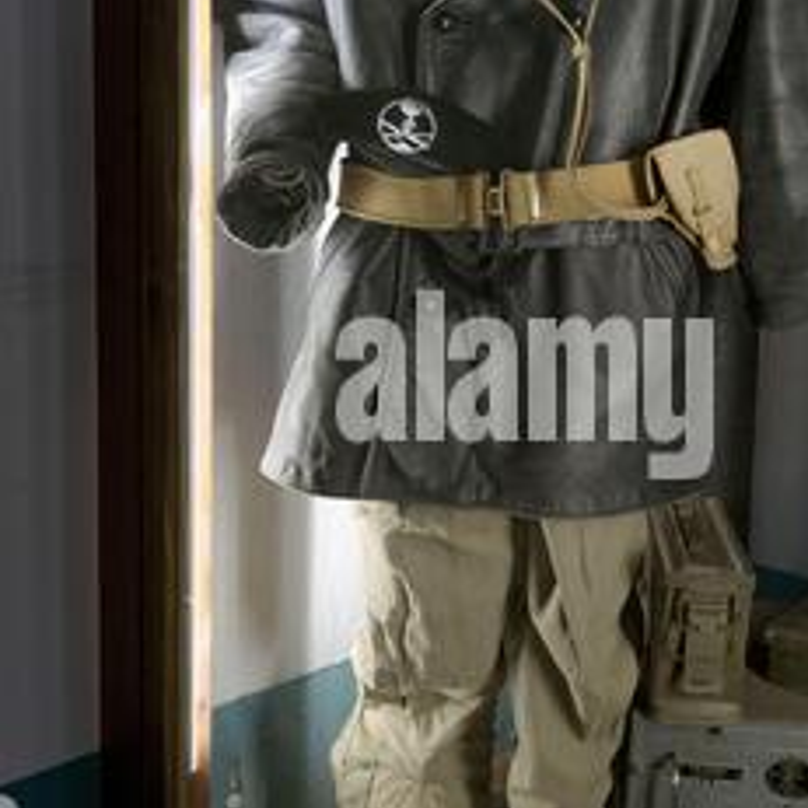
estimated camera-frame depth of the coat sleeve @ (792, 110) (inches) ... 81.6
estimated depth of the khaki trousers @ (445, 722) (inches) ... 92.4
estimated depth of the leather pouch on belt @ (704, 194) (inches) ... 82.1
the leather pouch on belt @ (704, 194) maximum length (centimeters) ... 14.3
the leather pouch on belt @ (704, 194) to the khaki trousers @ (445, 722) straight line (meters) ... 0.697
